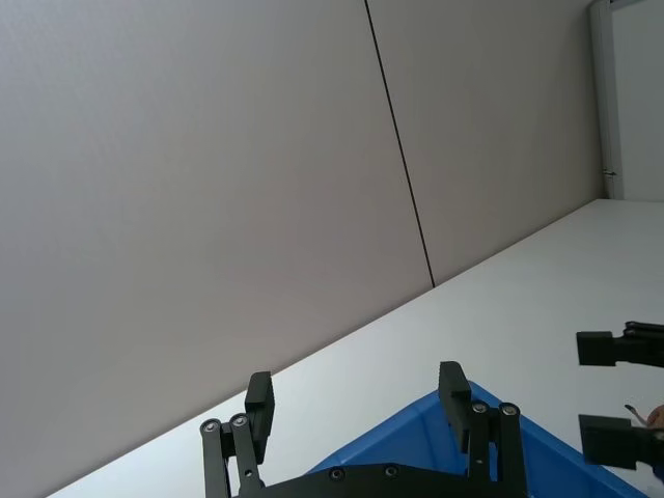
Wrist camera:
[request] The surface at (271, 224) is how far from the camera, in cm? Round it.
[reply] Approximately 52 centimetres.
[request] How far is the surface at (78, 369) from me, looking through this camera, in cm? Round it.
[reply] Close to 44 centimetres.
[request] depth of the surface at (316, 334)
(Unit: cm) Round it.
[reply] I'd say 58 centimetres.
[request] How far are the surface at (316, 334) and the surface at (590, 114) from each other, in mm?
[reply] Around 650 millimetres, point to point.
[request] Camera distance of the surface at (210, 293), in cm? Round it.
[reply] About 50 centimetres.
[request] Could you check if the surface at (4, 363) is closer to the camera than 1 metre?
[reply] yep
